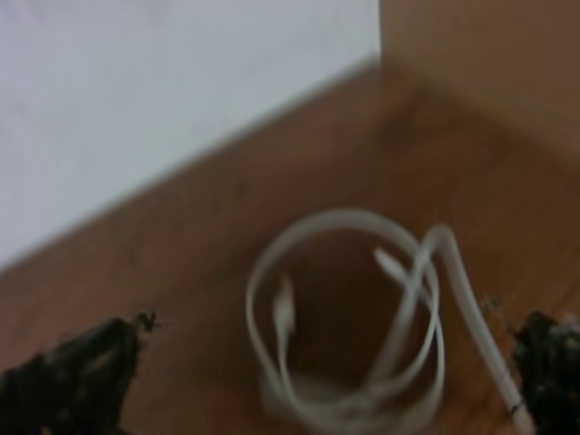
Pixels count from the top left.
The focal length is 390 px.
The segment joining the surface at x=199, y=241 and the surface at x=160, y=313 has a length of 2.2 inches.
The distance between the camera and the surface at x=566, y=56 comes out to 9.0 inches.
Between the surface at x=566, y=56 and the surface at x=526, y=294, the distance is 5.9 inches.
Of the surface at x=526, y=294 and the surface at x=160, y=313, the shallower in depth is the surface at x=526, y=294.
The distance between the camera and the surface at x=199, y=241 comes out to 11.1 inches.
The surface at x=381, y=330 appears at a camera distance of 8.5 inches.
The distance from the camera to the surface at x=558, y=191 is 9.8 inches.
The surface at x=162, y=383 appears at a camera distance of 8.7 inches.
